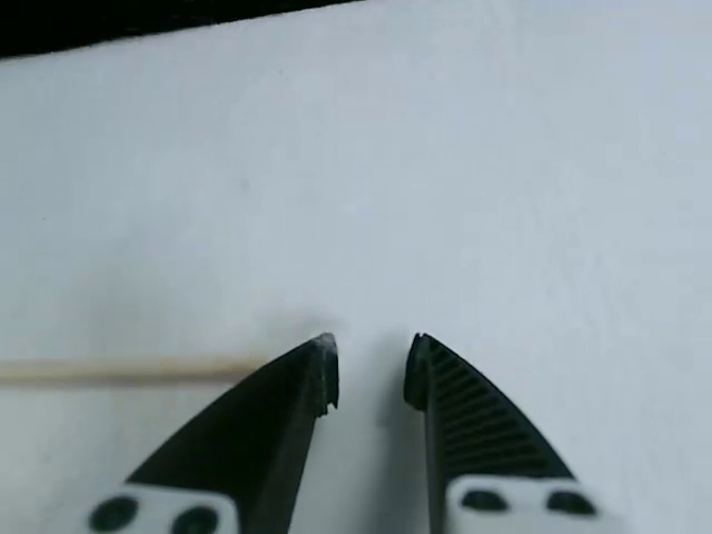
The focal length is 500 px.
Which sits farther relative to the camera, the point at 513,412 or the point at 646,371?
the point at 646,371

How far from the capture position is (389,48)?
214 mm

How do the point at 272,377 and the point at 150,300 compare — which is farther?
the point at 150,300

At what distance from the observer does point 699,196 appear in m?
0.168

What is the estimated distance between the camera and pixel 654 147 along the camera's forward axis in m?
0.178

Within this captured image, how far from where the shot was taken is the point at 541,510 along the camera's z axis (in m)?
0.075

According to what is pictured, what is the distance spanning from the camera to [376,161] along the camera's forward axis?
0.632ft

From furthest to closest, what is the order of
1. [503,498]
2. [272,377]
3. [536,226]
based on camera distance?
[536,226] → [272,377] → [503,498]

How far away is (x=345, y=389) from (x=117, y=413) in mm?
77

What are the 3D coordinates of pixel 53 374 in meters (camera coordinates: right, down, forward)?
(-0.104, 0.041, 0.179)

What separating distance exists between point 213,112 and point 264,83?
0.025 metres

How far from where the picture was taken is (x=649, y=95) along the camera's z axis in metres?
0.186

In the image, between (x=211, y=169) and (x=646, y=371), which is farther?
(x=211, y=169)

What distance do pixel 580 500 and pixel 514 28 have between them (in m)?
0.188

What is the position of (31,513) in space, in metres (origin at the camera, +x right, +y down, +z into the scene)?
(-0.101, 0.081, 0.160)

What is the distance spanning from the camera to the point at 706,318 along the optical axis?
15.3cm

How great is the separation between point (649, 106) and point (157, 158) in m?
0.191

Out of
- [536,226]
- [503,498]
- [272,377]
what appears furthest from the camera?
[536,226]

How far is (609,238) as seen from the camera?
0.167m

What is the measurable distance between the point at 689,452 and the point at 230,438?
12.6cm

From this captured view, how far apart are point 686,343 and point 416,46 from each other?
148 millimetres

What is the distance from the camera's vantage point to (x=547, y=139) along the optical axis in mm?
185

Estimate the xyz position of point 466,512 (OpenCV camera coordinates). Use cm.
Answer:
(1.7, 3.7, 7.5)
